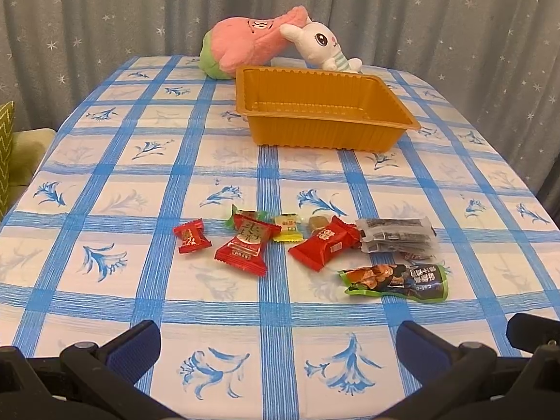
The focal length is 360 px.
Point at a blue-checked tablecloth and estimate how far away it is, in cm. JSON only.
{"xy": [269, 317], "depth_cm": 31.4}
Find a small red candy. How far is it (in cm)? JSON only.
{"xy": [192, 236], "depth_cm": 35.3}
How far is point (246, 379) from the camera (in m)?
0.269
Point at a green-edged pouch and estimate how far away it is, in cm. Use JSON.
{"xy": [395, 282], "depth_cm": 33.1}
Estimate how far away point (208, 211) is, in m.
0.408
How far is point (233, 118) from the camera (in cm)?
57.5
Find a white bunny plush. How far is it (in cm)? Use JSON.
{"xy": [323, 46], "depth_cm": 63.5}
